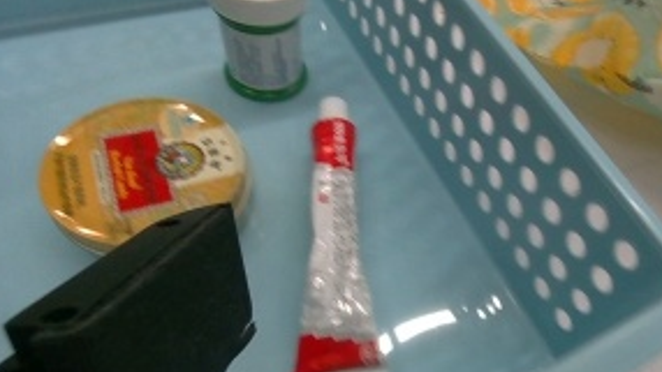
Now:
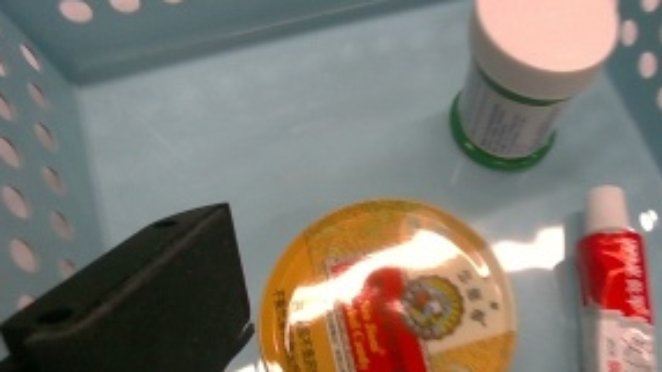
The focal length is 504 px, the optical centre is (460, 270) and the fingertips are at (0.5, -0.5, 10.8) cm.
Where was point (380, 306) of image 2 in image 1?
[140, 160]
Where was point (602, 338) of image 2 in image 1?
[316, 181]
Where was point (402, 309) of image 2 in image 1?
[157, 162]
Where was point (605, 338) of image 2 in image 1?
[317, 181]
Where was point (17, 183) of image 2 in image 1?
out of view
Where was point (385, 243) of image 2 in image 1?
[147, 124]
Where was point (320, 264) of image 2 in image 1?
[94, 137]
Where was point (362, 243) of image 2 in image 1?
[129, 124]
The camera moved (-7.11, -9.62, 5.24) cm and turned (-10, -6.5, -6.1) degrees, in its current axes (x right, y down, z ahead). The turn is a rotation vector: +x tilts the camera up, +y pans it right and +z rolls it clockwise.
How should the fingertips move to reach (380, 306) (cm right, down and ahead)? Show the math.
Match in image 1: (140, 160)
Lens distortion: small
Without the rotation = (140, 160) rotated by (10, 6.5, 6.1) degrees = (217, 42)
Parallax in y = 42 - 306 = -264 px
Pixels from centre = 42 - 270 = -228 px
Depth = (focal length * move down - pixels from centre * move ahead) / parallax = (504 * (-9.62) - (-228) * 5.24) / (-264) = (-4848.48 - (-1194.72)) / (-264) = -3653.76 / (-264) = 13.8 cm
Right of the camera = (x - centre x) * depth / focal length = (380 - 460) * 13.8 / 504 = -2.2 cm
Down from the camera = (y - centre y) * depth / focal length = (306 - 270) * 13.8 / 504 = 1.0 cm
Offset = (right, down, depth) - fingertips = (-2.2, 1.0, 13.8) - (0.5, -0.5, 10.8) = (-2.7, 1.5, 3.0) cm
Between the fingers? no
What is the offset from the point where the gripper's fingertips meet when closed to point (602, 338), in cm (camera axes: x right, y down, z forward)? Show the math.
Match in image 1: (316, 181)
Lens distortion: small
Without the rotation = (316, 181) rotated by (10, 6.5, 6.1) degrees = (386, 78)
Parallax in y = 78 - 338 = -260 px
Pixels from centre = 78 - 270 = -192 px
Depth = (focal length * move down - pixels from centre * move ahead) / parallax = (504 * (-9.62) - (-192) * 5.24) / (-260) = (-4848.48 - (-1006.08)) / (-260) = -3842.4 / (-260) = 14.8 cm
Right of the camera = (x - centre x) * depth / focal length = (602 - 460) * 14.8 / 504 = 4.2 cm
Down from the camera = (y - centre y) * depth / focal length = (338 - 270) * 14.8 / 504 = 2.0 cm
Offset = (right, down, depth) - fingertips = (4.2, 2.0, 14.8) - (0.5, -0.5, 10.8) = (3.7, 2.5, 4.0) cm
Between the fingers? no
